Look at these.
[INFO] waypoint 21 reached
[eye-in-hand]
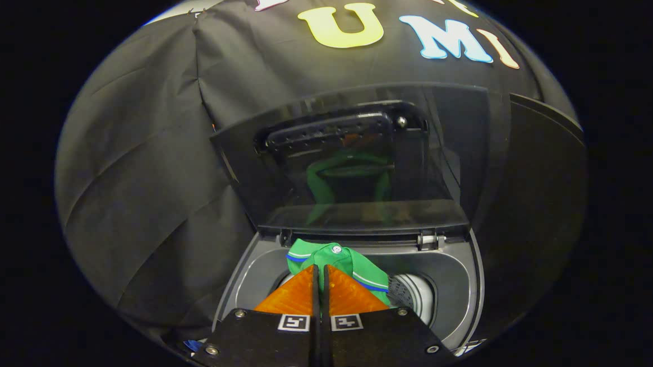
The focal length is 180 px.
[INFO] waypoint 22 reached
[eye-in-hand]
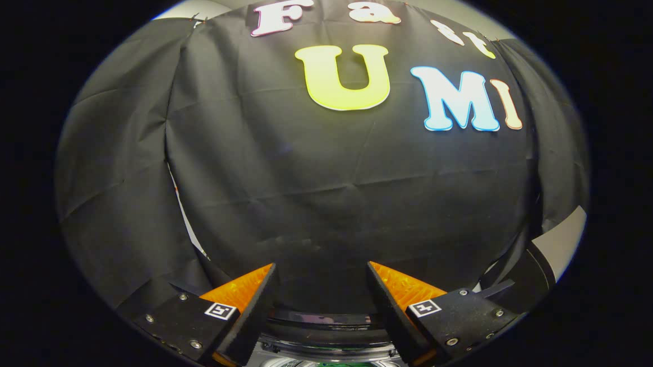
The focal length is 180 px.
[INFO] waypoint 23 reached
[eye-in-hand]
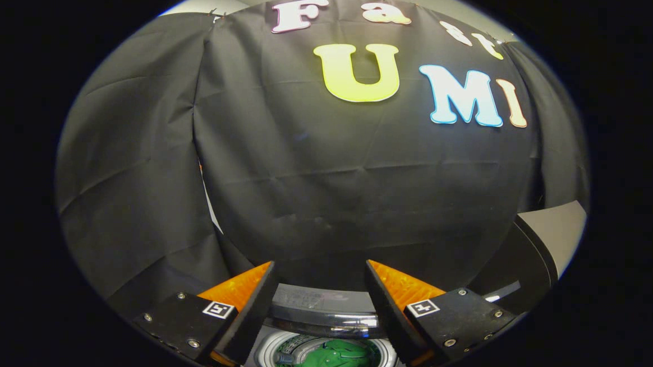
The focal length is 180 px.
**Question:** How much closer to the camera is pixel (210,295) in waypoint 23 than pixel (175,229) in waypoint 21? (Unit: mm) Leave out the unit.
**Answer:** 395

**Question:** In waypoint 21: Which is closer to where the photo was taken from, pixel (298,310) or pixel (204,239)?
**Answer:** pixel (298,310)

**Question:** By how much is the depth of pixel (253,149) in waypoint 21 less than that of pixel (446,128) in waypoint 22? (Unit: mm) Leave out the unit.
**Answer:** 312

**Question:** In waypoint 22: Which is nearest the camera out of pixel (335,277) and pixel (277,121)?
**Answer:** pixel (277,121)

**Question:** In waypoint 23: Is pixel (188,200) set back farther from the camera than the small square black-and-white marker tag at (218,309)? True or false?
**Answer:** True.

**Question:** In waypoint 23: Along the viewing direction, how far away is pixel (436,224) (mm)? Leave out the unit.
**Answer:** 679

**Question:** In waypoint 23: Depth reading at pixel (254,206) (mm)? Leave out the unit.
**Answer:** 654

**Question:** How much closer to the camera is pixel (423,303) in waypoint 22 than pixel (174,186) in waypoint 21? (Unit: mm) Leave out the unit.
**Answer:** 419

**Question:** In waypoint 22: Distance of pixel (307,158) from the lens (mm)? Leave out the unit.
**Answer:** 576

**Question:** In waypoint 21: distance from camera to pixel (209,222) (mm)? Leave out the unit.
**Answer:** 592

